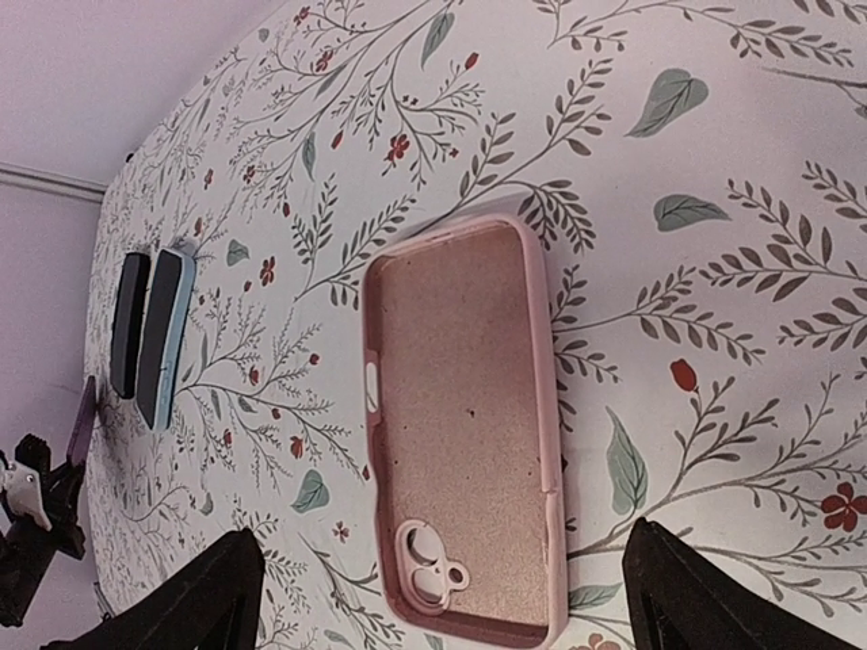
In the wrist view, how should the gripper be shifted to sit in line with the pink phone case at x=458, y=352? right by 0.3 inches; up by 0.3 inches
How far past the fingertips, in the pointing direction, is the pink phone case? 3.2 inches
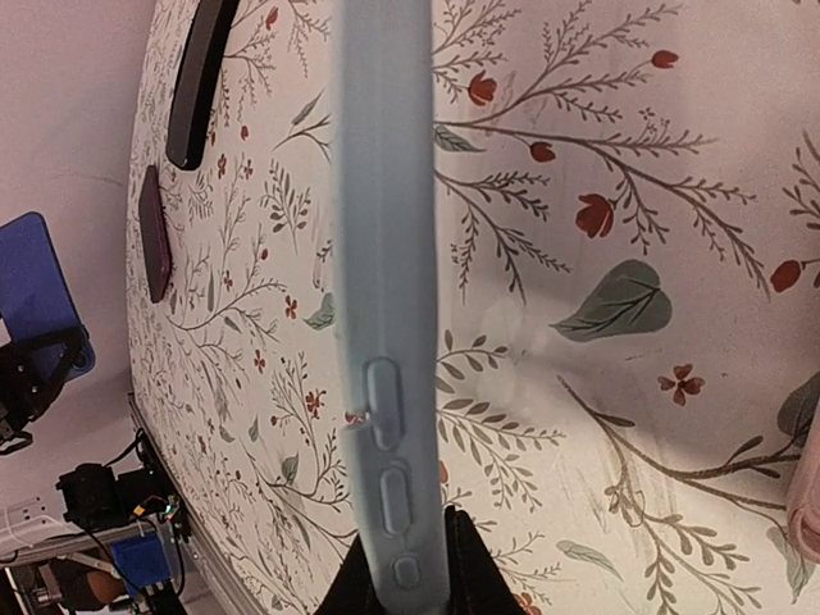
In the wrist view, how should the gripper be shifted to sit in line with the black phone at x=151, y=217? left by 10.5 inches; up by 0.1 inches
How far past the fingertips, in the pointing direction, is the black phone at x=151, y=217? 13.0 inches
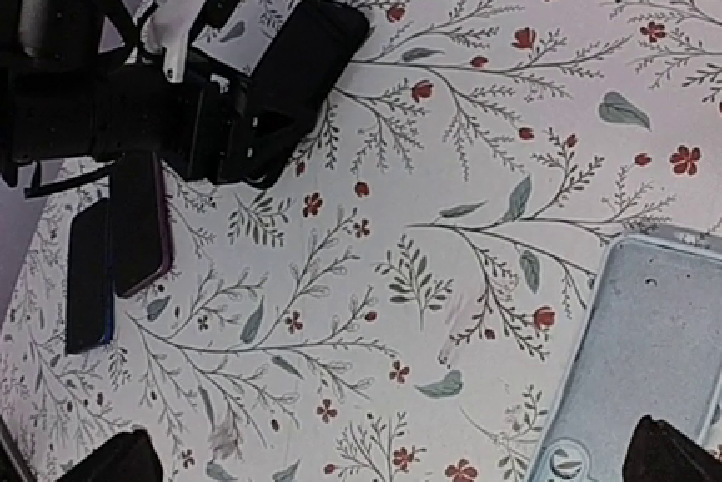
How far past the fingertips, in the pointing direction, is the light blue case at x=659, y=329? 5.0 inches
